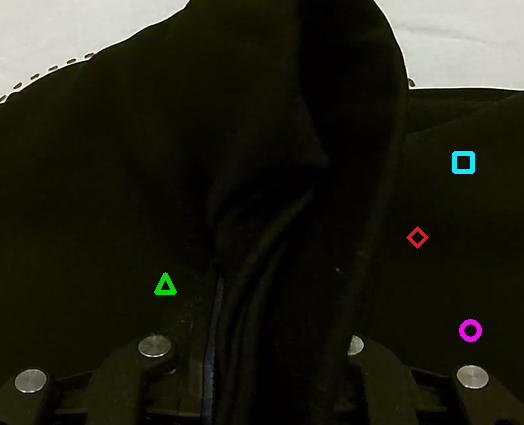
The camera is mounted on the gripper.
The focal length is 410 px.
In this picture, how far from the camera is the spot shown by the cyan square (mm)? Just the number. 138
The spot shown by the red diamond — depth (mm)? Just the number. 131
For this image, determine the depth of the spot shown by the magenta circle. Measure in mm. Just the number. 116
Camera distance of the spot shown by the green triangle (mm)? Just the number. 124
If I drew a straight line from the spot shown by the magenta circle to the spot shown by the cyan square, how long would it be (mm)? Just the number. 61
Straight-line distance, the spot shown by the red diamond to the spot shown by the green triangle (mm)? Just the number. 83
